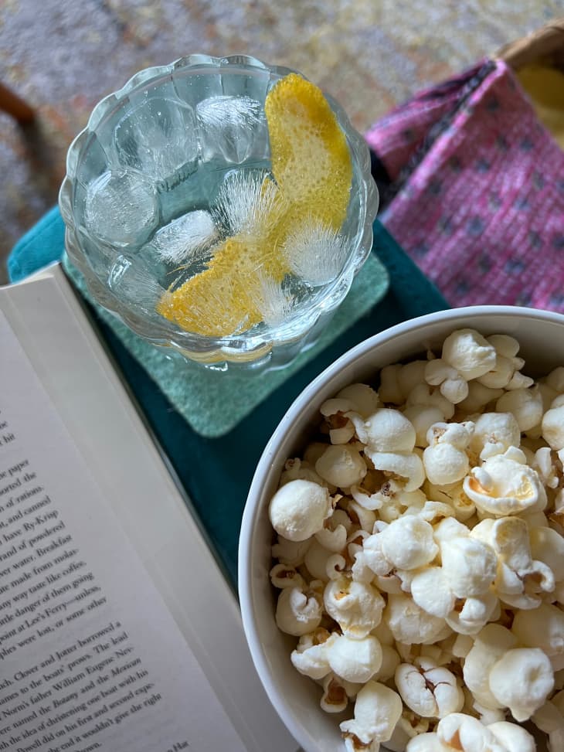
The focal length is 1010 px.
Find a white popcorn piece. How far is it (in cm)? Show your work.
Location: (518, 565)
Endpoints: (503, 517), (531, 607)
Apparent span = sqrt((531 - 503)**2 + (607 - 517)**2) = 94 px
Actual span ~ 2.5 cm
Distance from the camera = focal length * actual span / apparent span = 1010 * 2.5 / 94 = 26.9 cm
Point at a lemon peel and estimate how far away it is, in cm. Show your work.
Location: (297, 203)
Endpoints: (205, 335), (330, 108)
Apparent span = sqrt((330 - 205)**2 + (335 - 108)**2) = 259 px
Actual span ~ 7.9 cm
Distance from the camera = focal length * actual span / apparent span = 1010 * 7.9 / 259 = 30.8 cm
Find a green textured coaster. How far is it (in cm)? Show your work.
Location: (234, 387)
Endpoints: (155, 380), (382, 297)
Apparent span = sqrt((382 - 155)**2 + (380 - 297)**2) = 242 px
Actual span ~ 8.2 cm
Distance from the camera = focal length * actual span / apparent span = 1010 * 8.2 / 242 = 34.2 cm
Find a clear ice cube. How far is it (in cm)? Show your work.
Location: (158, 140)
Endpoints: (131, 110), (188, 174)
Apparent span = sqrt((188 - 131)**2 + (174 - 110)**2) = 86 px
Actual span ~ 2.8 cm
Distance from the camera = focal length * actual span / apparent span = 1010 * 2.8 / 86 = 32.9 cm
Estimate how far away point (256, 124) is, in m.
0.323
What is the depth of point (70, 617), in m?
0.321
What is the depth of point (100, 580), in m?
0.321
